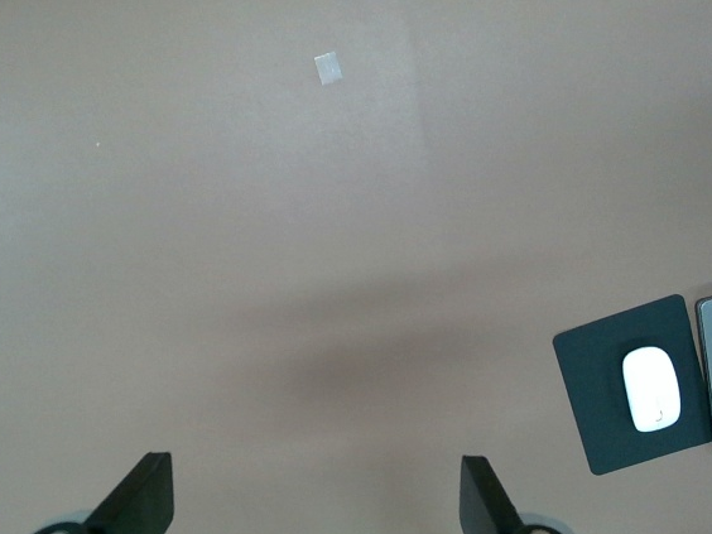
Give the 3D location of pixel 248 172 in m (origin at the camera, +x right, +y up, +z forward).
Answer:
(-0.125, 0.109, 0.567)

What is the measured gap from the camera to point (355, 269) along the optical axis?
0.585 metres

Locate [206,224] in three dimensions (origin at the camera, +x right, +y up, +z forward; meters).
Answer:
(-0.177, 0.051, 0.578)

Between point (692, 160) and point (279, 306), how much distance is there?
1.644 feet

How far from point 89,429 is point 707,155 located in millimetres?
825

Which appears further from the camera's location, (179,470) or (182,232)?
(179,470)

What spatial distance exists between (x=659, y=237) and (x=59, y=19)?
2.361 ft

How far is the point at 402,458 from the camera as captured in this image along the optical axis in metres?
0.632

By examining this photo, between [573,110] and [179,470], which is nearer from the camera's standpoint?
[573,110]

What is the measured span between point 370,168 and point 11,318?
48.6 centimetres

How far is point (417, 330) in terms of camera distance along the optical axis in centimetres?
59.8

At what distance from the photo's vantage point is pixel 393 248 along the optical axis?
579 mm

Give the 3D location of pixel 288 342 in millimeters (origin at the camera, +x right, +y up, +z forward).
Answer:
(-84, -94, 604)

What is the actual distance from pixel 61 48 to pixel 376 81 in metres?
0.353

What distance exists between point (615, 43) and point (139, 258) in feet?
1.935

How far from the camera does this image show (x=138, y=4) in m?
0.531

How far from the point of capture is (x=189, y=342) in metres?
0.606

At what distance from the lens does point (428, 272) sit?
584 mm

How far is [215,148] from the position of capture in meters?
0.562

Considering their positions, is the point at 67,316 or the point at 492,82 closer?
the point at 492,82

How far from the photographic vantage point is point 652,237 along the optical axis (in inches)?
22.48
